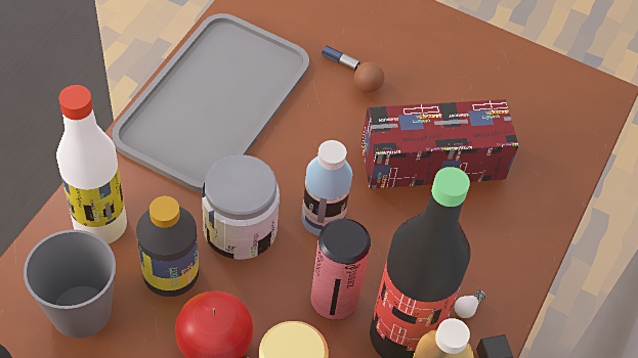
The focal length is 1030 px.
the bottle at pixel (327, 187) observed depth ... 112 cm
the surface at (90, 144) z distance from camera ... 104 cm
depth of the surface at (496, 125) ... 121 cm
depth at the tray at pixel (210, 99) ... 129 cm
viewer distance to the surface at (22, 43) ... 168 cm
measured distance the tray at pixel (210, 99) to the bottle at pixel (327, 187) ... 25 cm
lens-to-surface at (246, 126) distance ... 127 cm
